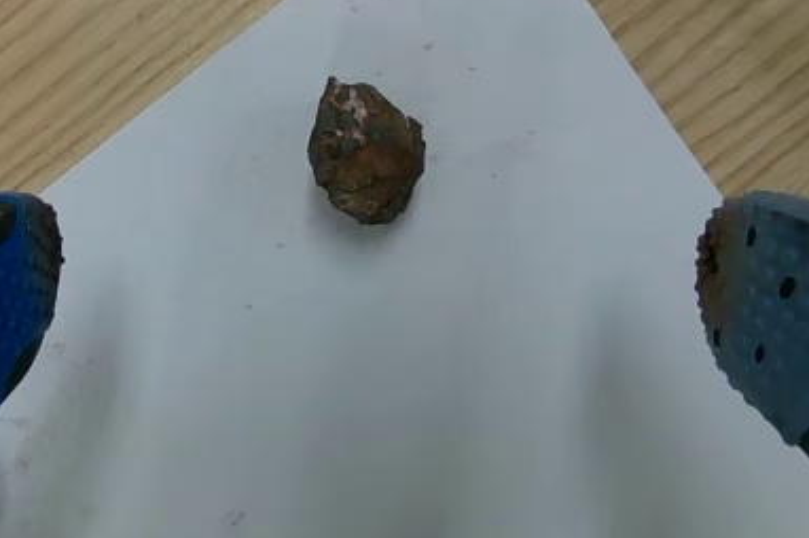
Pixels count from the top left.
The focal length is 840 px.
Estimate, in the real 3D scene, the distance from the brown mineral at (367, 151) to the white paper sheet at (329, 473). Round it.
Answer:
7 cm
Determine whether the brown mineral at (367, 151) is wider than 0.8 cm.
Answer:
yep
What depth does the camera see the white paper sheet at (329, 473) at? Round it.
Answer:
17 cm
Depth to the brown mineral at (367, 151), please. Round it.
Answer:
14 cm
